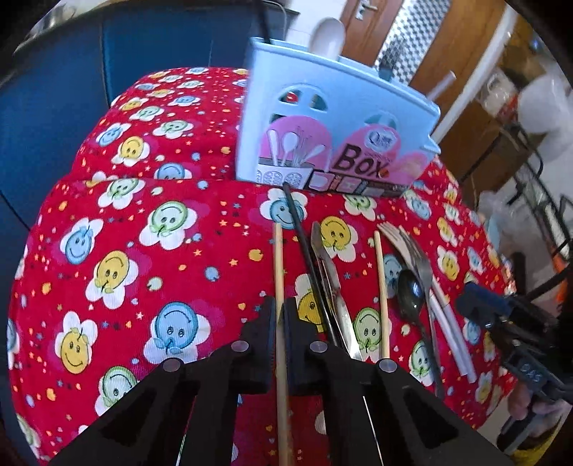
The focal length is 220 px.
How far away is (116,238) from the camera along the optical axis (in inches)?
4.72

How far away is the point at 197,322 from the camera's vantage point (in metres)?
0.112

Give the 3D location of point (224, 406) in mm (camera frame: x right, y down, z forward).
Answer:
(-16, 46, 50)

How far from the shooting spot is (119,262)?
113mm

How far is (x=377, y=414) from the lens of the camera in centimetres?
5.2

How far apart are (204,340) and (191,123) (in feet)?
0.684

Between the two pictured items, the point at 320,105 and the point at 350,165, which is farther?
the point at 350,165

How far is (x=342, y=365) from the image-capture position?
6.8 centimetres

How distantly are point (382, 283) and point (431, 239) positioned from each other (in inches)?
3.89

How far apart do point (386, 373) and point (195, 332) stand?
97 mm

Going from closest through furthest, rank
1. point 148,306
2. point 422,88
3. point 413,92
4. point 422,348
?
1. point 148,306
2. point 422,348
3. point 413,92
4. point 422,88

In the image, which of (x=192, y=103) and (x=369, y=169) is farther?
(x=192, y=103)

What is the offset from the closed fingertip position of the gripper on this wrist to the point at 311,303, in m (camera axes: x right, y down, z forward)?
(0.019, 0.002, 0.004)

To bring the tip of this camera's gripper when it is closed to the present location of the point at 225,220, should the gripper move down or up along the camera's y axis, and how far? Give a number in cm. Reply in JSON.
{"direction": "up", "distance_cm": 5.2}

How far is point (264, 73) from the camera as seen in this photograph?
0.101 meters

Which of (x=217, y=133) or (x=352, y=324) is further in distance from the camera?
(x=217, y=133)

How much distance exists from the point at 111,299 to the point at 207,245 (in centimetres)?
7.3

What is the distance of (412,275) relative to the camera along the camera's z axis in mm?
144

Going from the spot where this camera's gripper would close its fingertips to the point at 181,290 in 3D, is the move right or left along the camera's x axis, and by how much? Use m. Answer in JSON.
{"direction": "left", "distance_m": 0.058}

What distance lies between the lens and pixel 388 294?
14.8cm

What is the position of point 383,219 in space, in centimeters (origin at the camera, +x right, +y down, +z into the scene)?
(9.5, -2.5, 19.0)

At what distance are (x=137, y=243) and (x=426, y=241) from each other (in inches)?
9.81

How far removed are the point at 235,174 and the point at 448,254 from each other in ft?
0.766

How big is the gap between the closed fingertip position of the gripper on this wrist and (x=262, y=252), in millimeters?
35

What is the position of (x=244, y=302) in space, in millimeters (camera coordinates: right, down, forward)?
(-22, 33, 125)

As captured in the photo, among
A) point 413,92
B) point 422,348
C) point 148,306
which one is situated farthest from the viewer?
point 413,92

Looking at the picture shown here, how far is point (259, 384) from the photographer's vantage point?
66 mm
